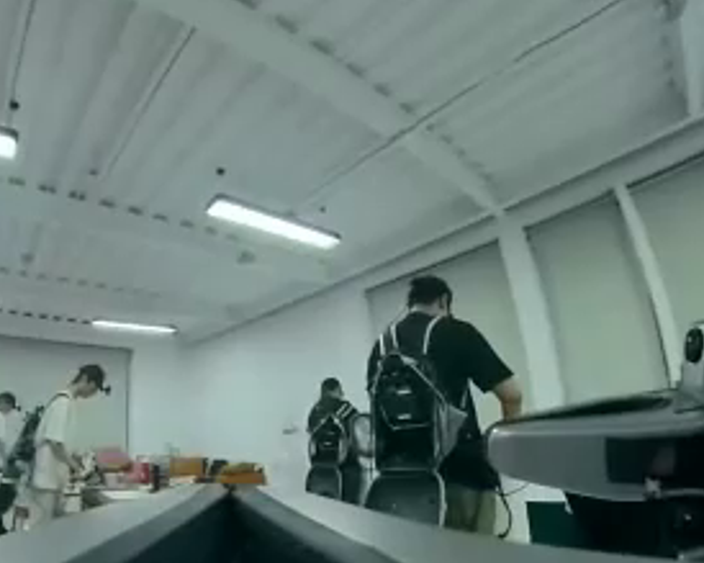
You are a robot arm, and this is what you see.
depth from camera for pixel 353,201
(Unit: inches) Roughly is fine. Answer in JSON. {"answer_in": 142}
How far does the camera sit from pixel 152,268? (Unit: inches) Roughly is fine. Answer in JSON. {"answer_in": 165}
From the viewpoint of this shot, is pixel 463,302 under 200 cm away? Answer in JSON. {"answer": false}
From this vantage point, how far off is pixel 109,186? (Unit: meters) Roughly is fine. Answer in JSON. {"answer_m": 2.60}
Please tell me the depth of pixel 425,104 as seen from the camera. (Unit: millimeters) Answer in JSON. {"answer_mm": 2555}
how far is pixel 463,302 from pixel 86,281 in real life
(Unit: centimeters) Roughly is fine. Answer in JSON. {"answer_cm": 448}
